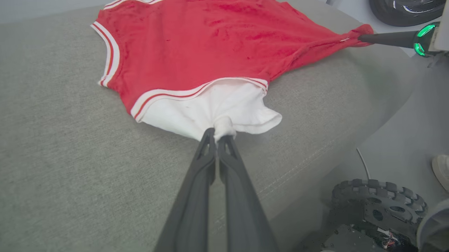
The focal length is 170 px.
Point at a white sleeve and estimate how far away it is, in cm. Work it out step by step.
Pixel: (217, 108)
Endpoints: (147, 123), (263, 102)
Size in the image = √((263 − 147)² + (123 − 102)²) = 118 px
True size ≈ 12.1 cm
Depth = focal length × true size / size in the image = 170 × 12.1 / 118 = 17.4 cm
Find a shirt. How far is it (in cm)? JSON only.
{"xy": [210, 42], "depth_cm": 28.8}
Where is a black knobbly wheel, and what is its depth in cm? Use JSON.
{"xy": [379, 206], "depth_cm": 39.1}
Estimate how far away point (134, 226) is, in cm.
14.9
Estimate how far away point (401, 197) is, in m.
0.374
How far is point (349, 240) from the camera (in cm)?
36.9
